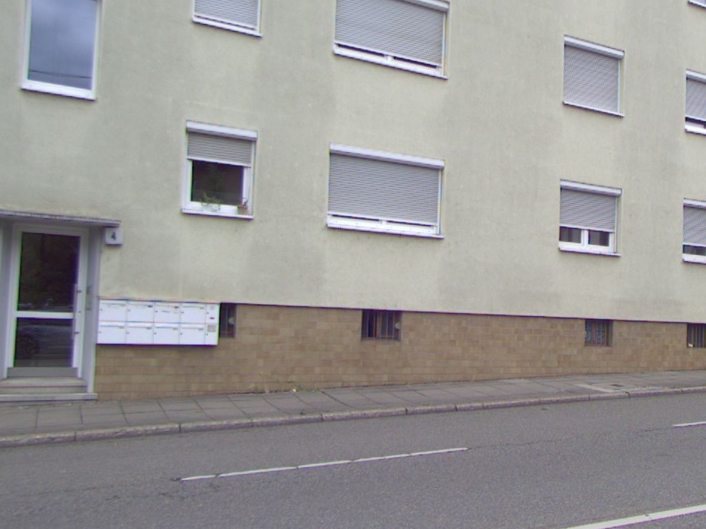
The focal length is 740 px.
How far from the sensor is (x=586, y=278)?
15.0 metres

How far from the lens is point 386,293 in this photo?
1334cm

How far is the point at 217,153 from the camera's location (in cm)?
1256

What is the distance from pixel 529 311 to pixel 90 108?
8.39 m

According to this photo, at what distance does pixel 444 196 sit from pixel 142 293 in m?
5.47

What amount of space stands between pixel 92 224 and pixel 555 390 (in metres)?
7.60

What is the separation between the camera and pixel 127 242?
1193 centimetres

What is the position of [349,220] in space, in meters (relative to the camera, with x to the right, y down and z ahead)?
(-0.02, -0.75, 13.31)

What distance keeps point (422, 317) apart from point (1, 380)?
6574 mm

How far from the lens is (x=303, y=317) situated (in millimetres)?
12848

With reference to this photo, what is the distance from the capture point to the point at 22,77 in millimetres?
11683

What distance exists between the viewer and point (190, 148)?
1240 cm

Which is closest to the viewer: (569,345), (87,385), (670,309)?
(87,385)

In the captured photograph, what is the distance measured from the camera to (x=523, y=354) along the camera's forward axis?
14.4 meters

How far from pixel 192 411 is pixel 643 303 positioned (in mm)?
9885

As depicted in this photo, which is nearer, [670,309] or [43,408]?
[43,408]

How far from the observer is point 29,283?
11858mm

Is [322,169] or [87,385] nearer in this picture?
[87,385]

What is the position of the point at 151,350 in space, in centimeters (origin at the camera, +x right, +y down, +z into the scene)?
(-302, 127, 1200)

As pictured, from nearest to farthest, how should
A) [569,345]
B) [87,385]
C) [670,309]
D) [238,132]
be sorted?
[87,385] → [238,132] → [569,345] → [670,309]

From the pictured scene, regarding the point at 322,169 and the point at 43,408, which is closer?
the point at 43,408

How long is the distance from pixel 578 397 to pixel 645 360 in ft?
15.5

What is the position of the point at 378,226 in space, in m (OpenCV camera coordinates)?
(0.48, -0.65, 13.29)
